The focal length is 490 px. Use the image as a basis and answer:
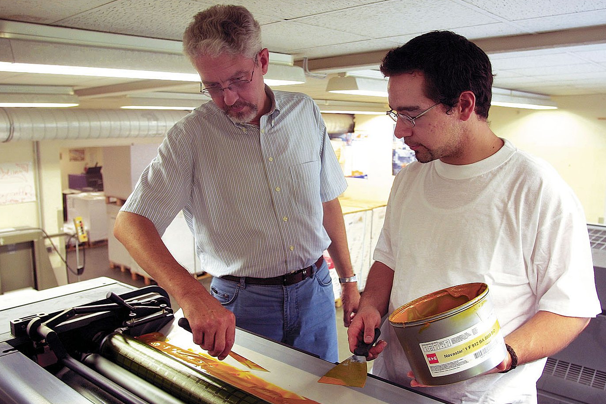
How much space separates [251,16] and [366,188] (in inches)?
246

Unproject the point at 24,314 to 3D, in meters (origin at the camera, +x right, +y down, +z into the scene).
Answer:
(-0.79, 0.32, 1.40)

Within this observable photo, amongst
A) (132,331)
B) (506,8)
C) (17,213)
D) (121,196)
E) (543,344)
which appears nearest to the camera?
(543,344)

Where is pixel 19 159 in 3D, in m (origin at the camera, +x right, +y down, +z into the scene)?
(-3.28, -0.49, 5.70)

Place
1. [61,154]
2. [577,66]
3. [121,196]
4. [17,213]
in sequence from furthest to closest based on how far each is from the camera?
[61,154]
[121,196]
[17,213]
[577,66]

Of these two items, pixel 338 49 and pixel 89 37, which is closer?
pixel 89 37

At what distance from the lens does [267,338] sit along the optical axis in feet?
4.23

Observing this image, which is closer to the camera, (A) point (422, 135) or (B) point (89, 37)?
(A) point (422, 135)

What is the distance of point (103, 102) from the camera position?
19.6 ft

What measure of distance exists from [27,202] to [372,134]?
15.4 ft

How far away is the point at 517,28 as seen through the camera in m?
2.17

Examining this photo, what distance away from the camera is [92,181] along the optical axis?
11.1 m

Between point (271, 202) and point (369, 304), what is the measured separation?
1.65ft

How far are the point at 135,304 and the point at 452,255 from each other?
89 cm

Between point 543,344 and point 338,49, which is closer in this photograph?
point 543,344

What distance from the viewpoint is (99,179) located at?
11.2m

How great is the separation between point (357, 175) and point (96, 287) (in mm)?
6248

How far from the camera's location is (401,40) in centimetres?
253

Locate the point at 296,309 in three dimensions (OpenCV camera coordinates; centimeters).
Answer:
(-2, 37, 169)

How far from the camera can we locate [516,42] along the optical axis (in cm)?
236

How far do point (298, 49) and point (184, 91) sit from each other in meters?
2.73

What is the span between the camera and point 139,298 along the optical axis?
4.81ft

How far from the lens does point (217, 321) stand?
1.11m
